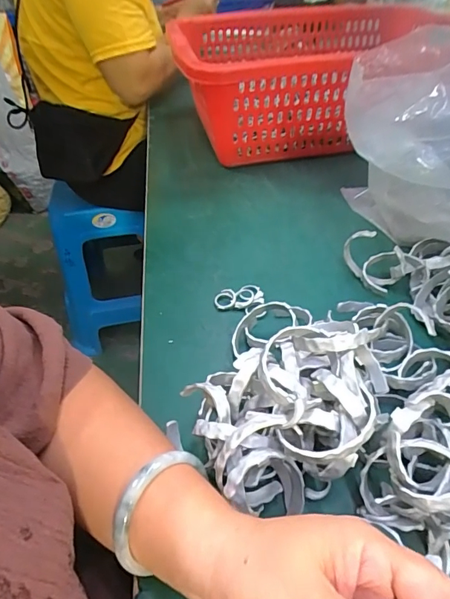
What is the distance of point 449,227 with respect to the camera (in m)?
0.411

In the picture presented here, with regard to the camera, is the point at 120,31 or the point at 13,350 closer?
the point at 13,350

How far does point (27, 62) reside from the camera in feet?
2.500

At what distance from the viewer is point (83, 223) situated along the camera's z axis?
1025 mm

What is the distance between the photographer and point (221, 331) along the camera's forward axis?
15.59 inches

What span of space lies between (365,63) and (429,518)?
0.433 meters

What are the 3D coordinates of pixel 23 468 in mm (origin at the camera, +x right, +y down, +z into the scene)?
(-102, 86, 210)

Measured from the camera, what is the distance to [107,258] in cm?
152.8

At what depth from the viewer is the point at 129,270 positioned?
1.561 metres

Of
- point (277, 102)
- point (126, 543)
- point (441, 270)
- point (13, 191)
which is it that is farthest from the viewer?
point (13, 191)

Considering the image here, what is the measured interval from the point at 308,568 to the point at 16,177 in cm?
182.8

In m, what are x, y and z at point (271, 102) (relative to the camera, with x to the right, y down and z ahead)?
(0.065, -0.276, 0.585)

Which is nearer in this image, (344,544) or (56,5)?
(344,544)

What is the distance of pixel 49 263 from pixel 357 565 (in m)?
1.638

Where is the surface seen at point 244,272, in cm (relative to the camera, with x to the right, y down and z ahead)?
(2.1, -3.0, 45.7)

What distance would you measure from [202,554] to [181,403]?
0.500 feet

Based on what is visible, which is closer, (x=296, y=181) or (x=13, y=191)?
(x=296, y=181)

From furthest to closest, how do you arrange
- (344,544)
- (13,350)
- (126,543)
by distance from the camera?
(13,350)
(126,543)
(344,544)

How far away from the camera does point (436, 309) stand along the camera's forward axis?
1.268 ft

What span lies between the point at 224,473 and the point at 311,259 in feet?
0.949

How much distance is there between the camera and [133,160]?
0.927 meters

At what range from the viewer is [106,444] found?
0.836 ft

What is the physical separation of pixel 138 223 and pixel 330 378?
0.837 meters
